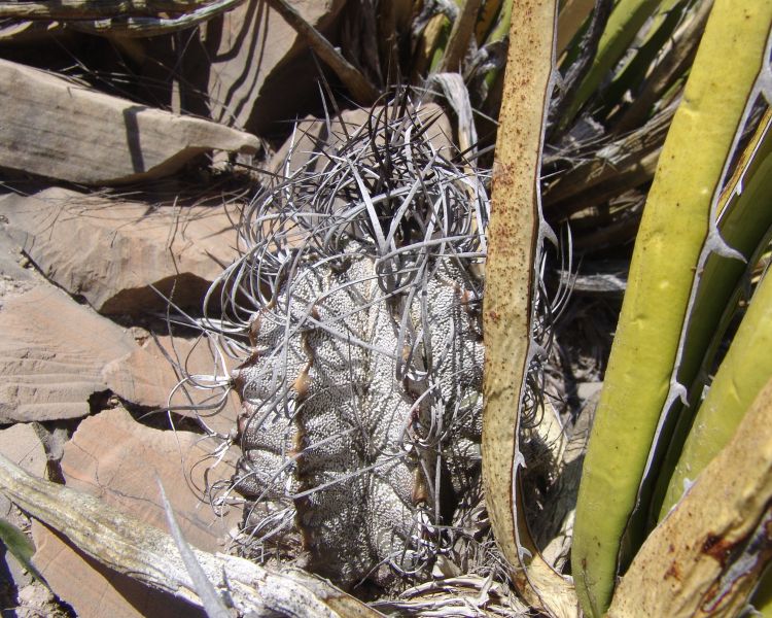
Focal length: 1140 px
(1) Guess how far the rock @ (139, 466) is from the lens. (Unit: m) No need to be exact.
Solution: Around 0.42 metres.
